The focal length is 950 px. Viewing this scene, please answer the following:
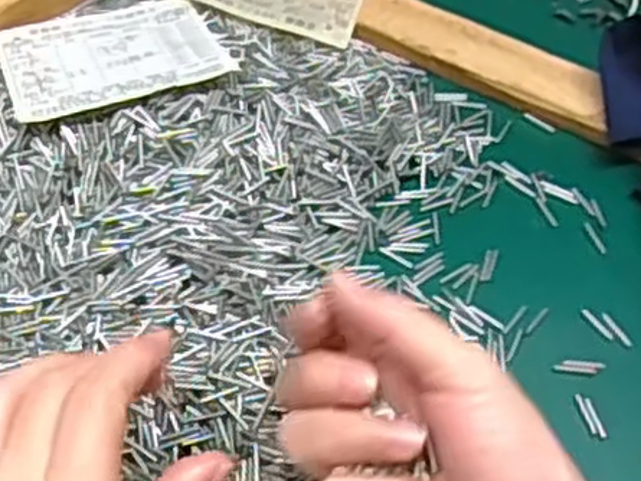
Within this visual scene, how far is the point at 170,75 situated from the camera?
0.459 meters

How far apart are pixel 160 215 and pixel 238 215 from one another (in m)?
0.037

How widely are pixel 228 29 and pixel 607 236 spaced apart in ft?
0.727

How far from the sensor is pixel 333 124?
47.5cm

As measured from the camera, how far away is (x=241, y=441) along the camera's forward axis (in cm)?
37.3

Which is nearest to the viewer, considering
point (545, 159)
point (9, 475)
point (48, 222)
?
point (9, 475)

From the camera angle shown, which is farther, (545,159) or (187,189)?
(545,159)

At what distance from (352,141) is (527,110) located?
3.89 inches

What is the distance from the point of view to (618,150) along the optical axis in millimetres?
501

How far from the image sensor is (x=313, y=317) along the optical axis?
322mm

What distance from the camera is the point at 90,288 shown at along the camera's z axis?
403 mm

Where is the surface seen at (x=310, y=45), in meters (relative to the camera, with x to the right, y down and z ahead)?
(-0.006, -0.106, 0.518)

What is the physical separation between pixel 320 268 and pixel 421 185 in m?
0.073

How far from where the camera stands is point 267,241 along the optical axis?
0.440 meters

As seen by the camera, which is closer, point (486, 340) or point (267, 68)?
point (486, 340)

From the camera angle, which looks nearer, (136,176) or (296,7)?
(136,176)

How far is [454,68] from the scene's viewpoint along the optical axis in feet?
1.697

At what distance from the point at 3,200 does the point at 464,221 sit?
21.9 cm

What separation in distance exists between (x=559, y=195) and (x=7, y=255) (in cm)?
26.6

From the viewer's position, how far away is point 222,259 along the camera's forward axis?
42.6 cm

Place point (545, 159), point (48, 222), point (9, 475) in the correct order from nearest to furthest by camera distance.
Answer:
point (9, 475) → point (48, 222) → point (545, 159)

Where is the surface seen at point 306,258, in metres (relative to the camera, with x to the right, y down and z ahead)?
(-0.007, 0.008, 0.444)

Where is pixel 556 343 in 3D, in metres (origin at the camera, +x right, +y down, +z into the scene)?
(0.101, 0.044, 0.433)
